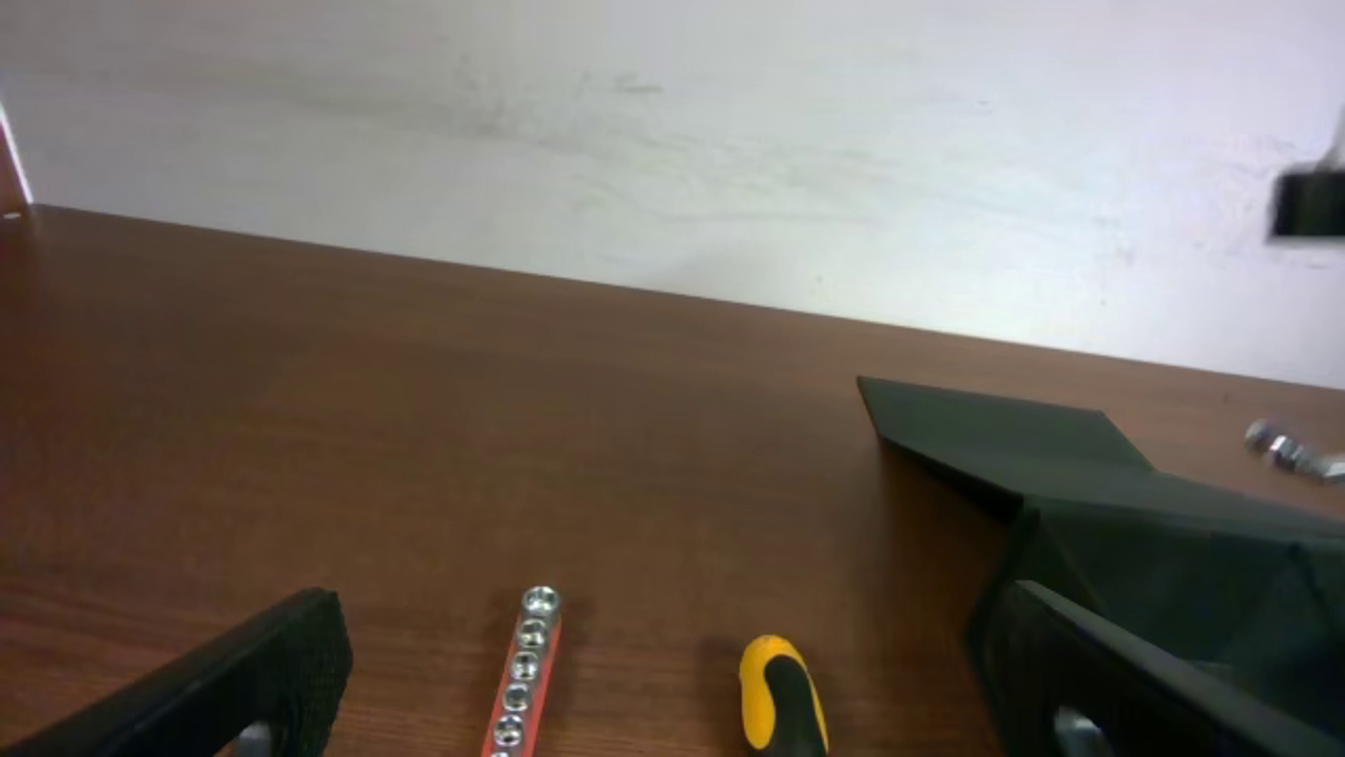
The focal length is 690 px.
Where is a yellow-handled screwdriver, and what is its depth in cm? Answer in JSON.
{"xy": [782, 705], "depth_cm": 24.3}
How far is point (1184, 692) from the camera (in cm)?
6.3
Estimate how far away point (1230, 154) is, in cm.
56.5
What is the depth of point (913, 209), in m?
0.59
